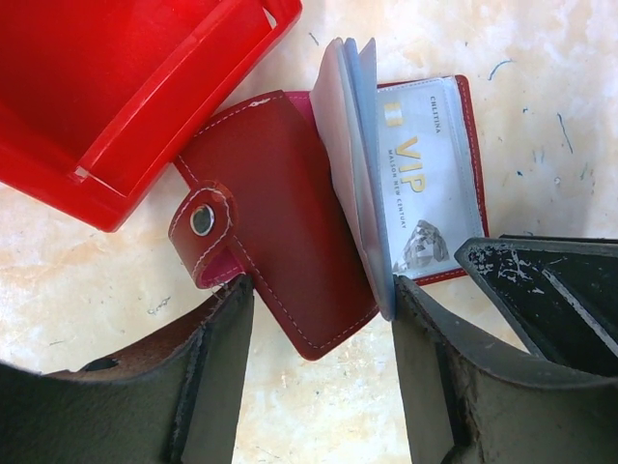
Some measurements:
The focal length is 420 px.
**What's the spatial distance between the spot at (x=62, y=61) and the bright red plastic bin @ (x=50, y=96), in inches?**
0.6 in.

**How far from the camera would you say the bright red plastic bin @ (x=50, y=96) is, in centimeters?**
18.0 cm.

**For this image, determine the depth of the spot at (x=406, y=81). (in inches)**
8.4 in.

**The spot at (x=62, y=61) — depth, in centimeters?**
18.1 cm.

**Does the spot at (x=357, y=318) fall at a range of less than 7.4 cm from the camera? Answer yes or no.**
No.

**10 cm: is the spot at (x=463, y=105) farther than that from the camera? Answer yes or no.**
Yes.

